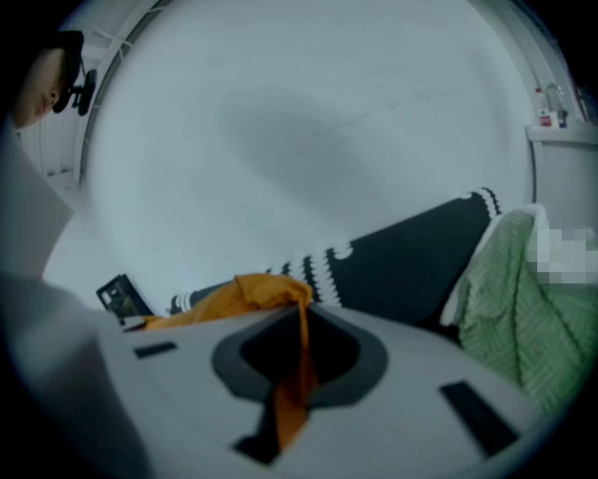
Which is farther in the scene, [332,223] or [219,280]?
[219,280]

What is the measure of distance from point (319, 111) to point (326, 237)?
0.33 m

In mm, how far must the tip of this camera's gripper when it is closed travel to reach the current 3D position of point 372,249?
285

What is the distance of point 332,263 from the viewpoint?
0.35m

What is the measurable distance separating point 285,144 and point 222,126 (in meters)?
0.21

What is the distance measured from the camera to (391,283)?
0.971 feet

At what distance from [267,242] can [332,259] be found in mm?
201

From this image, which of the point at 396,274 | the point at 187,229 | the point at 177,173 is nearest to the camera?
the point at 396,274

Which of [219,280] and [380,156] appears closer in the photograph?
[380,156]

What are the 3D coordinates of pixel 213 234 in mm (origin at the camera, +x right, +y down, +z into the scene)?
(-316, 2, 450)

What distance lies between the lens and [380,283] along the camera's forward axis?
0.30 m

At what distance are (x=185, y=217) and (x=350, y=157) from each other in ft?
1.98

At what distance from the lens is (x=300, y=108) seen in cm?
28.6

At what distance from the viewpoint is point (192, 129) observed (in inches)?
13.17

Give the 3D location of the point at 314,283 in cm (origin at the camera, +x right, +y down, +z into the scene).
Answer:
(3.1, 13.0, 34.9)

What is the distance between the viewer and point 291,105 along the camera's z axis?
28.5 cm

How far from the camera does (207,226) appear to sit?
444 mm

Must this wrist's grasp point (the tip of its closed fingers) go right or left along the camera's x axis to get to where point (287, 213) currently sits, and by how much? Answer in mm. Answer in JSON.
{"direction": "left", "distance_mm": 35}

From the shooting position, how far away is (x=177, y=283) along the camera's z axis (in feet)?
1.98

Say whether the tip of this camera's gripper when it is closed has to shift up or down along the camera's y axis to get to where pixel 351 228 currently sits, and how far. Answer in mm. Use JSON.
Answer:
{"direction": "up", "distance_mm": 67}

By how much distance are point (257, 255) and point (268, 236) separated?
8.5 cm

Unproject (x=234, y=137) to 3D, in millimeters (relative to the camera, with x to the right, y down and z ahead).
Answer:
(-196, -274, 333)

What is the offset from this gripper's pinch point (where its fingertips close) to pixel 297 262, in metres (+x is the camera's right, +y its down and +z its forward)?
(-0.007, 0.030, 0.294)

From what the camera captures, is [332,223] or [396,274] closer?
[396,274]

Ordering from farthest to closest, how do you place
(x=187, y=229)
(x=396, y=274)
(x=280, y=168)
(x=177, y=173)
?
1. (x=187, y=229)
2. (x=177, y=173)
3. (x=280, y=168)
4. (x=396, y=274)

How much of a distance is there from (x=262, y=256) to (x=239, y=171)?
0.885 feet

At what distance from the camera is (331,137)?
0.993 ft
